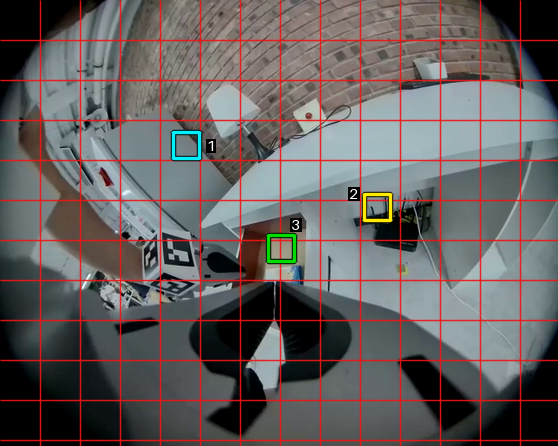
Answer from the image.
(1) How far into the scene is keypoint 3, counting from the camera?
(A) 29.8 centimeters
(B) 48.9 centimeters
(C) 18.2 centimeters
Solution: B
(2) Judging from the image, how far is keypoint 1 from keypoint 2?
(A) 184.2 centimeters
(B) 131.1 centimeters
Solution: B
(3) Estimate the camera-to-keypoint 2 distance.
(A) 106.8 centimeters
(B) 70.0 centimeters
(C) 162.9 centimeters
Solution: B
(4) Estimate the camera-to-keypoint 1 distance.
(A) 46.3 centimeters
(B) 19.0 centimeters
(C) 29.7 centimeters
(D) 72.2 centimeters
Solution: D
